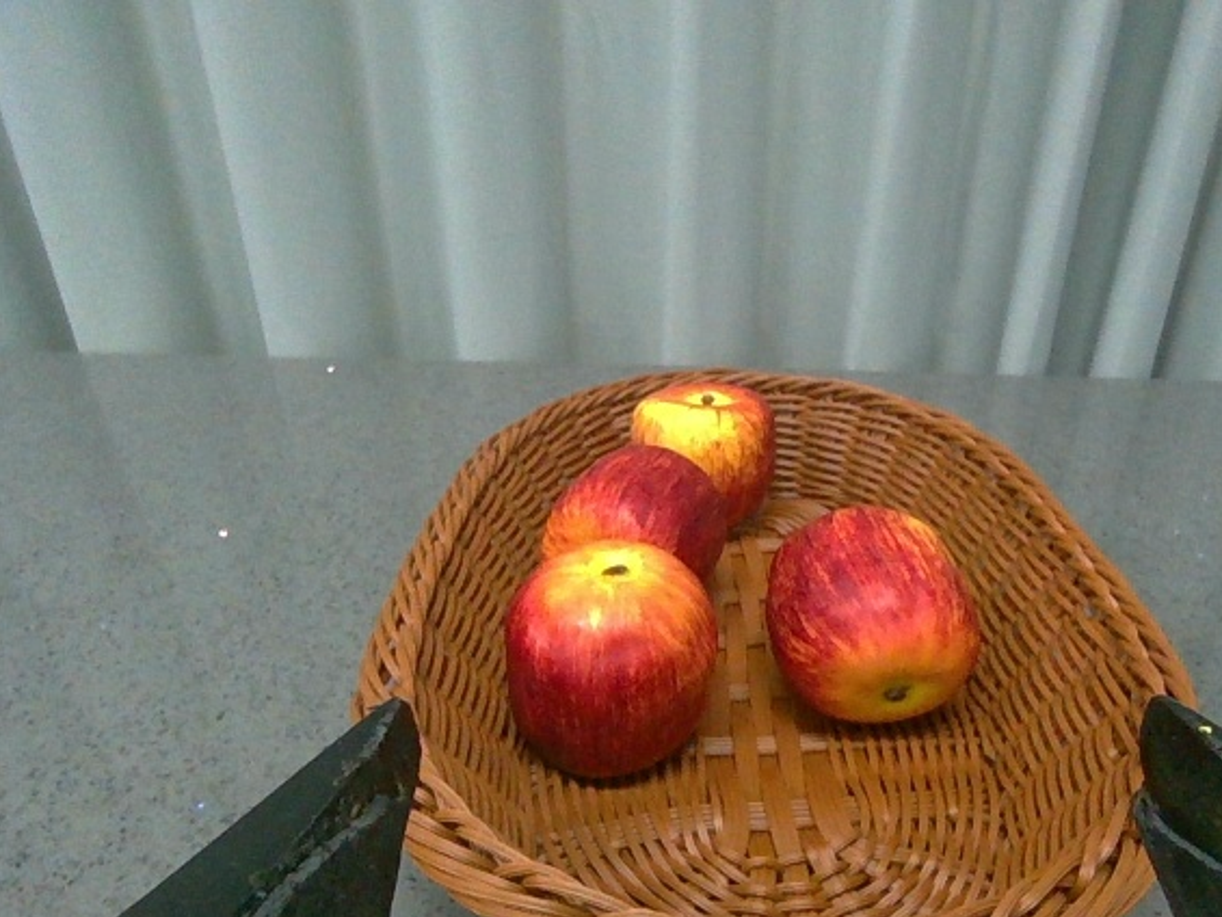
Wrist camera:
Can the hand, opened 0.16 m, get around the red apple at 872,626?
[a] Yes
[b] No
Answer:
a
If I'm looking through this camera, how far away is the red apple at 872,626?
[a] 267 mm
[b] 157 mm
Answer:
a
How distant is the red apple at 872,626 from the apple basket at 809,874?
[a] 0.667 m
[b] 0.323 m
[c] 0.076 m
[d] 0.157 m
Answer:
c
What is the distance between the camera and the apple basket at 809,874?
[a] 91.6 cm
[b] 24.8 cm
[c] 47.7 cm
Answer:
b
